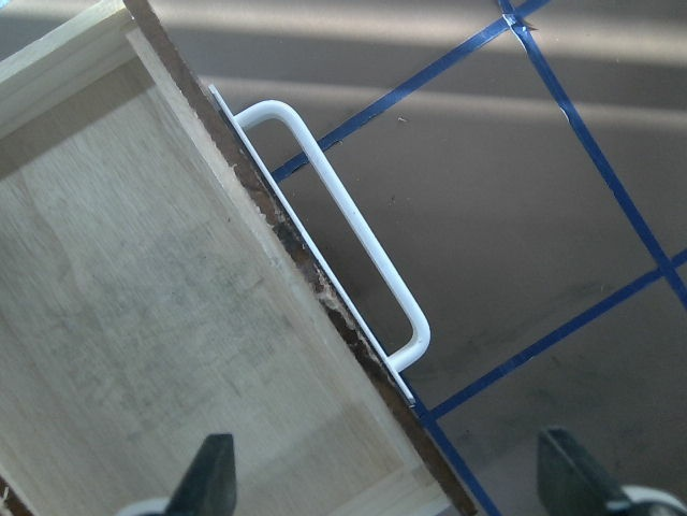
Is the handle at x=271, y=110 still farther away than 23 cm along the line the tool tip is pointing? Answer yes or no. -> no
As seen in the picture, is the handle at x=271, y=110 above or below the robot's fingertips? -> above
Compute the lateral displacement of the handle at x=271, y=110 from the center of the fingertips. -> left 5.2 cm
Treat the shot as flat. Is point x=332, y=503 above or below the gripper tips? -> below
